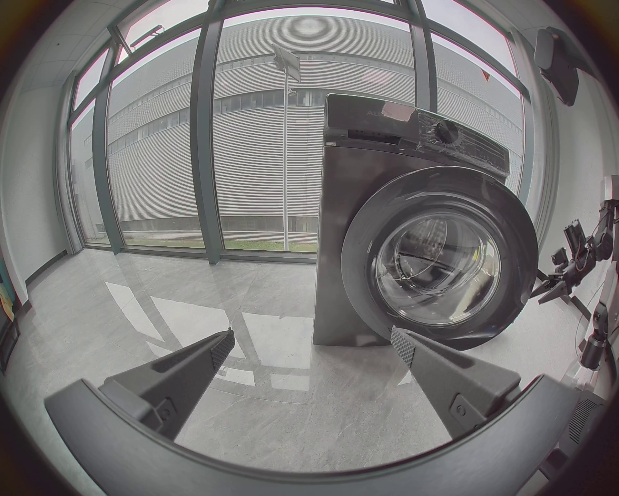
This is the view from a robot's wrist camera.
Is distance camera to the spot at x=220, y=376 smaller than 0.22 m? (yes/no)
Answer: No
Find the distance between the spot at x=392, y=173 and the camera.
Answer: Roughly 34 cm
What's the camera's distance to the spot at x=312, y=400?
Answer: Roughly 45 cm
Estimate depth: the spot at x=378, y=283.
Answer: Roughly 46 cm
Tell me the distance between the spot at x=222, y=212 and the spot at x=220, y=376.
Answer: Roughly 108 cm
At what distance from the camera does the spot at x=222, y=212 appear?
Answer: Roughly 119 cm
